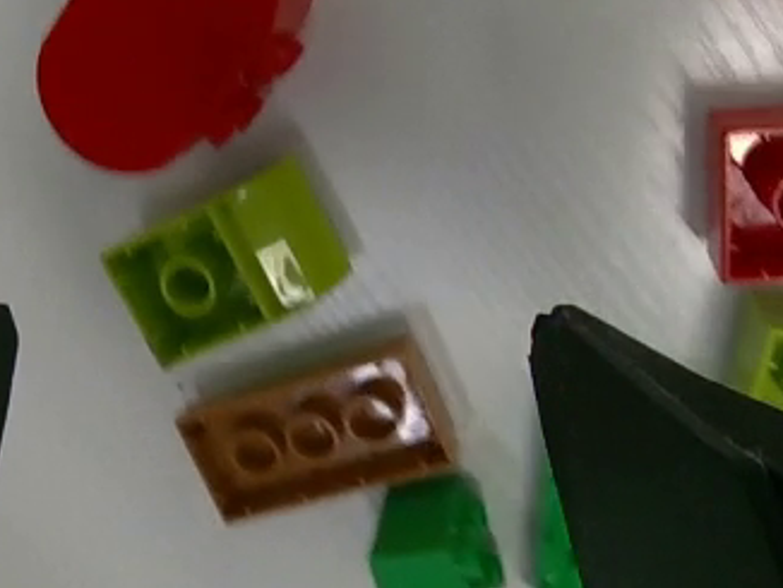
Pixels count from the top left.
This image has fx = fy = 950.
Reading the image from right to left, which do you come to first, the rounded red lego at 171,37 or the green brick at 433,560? The green brick.
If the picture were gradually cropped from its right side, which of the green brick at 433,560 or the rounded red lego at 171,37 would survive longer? The rounded red lego.
